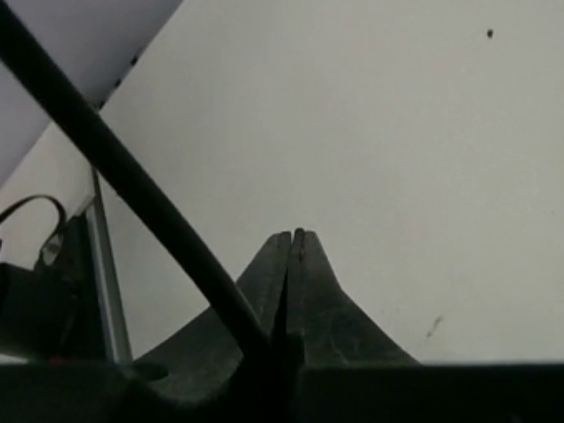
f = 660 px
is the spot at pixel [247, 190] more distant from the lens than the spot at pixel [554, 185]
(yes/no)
yes
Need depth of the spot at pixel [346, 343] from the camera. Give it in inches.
3.4
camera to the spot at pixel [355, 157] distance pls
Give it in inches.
13.7
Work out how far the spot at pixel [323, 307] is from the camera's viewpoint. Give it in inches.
3.9
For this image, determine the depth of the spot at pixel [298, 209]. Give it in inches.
14.5
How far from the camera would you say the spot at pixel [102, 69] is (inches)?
27.8
